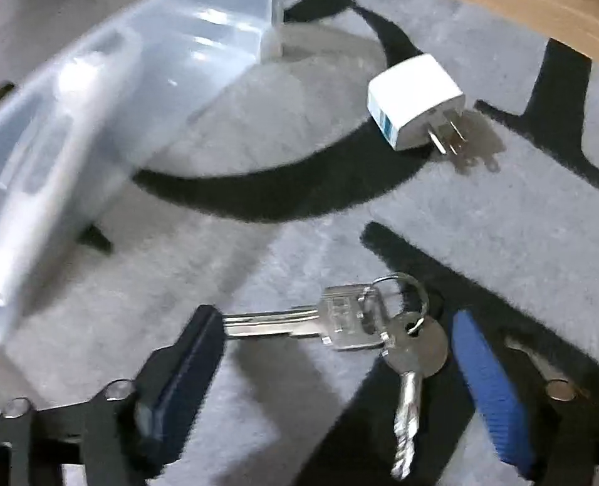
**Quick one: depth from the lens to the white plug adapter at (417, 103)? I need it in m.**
It's roughly 0.155 m from the lens.

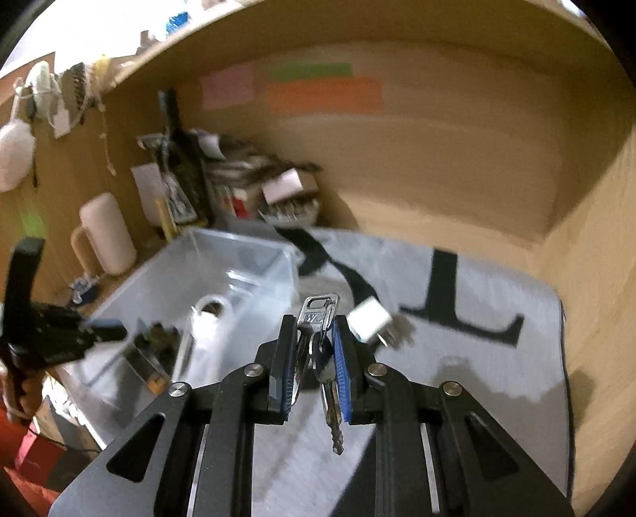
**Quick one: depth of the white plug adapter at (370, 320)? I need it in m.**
It's roughly 0.229 m from the lens.

